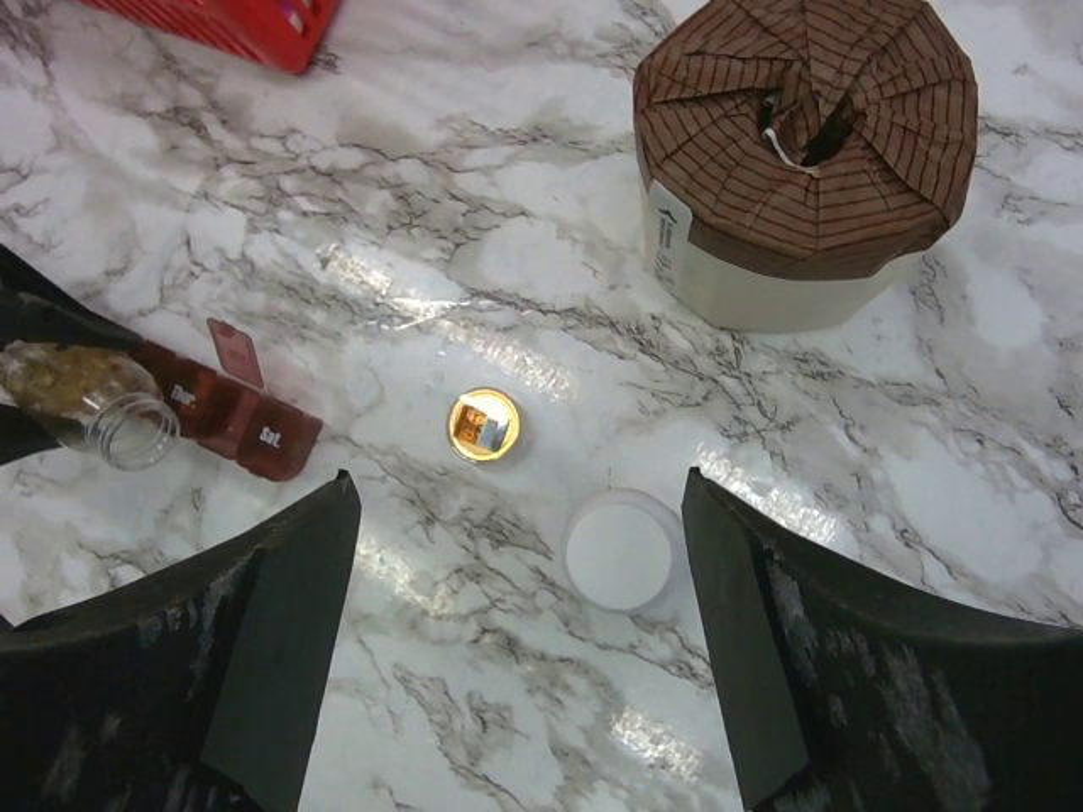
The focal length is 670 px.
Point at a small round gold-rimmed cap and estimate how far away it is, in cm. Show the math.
Pixel: (483, 422)
Edges: (484, 388), (484, 460)
Size in pixels = 460 − 388 = 72 px
Actual size ≈ 3.7 cm
Distance from the camera = focal length × actual size / size in pixels = 670 × 3.7 / 72 = 34.4 cm
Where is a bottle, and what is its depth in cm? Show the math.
Pixel: (88, 396)
Edges: (68, 445), (108, 350)
Size in pixels = √((108 − 68)² + (445 − 350)²) = 103 px
Actual size ≈ 4.9 cm
Distance from the camera = focal length × actual size / size in pixels = 670 × 4.9 / 103 = 31.9 cm
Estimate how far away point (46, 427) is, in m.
0.314
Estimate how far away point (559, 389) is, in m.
0.345
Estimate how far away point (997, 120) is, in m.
0.325
